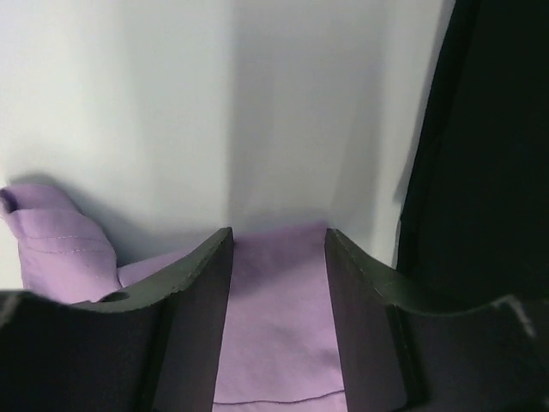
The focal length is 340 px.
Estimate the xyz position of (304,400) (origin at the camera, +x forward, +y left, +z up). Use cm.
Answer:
(18.0, -1.4, -10.4)

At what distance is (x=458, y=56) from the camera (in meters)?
0.116

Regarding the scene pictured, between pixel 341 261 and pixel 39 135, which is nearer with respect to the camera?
pixel 341 261

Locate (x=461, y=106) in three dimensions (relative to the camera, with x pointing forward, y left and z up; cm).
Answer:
(12.2, -6.7, 3.7)

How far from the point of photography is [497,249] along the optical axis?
14.2cm

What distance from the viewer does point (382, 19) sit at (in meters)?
0.117

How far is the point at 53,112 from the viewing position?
0.143 m

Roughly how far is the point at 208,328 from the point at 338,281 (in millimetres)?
48

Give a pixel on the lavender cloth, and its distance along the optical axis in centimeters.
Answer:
(274, 326), 16.7 centimeters

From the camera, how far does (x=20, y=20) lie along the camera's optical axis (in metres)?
0.131

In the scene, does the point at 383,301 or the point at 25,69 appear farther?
the point at 25,69

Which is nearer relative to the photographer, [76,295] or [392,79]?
[392,79]

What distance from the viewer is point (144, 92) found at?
136mm

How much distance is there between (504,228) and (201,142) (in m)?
0.132

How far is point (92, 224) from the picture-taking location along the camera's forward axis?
6.04 inches

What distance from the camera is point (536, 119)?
0.393ft

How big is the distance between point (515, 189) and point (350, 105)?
73 millimetres

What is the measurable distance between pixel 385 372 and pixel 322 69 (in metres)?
0.103
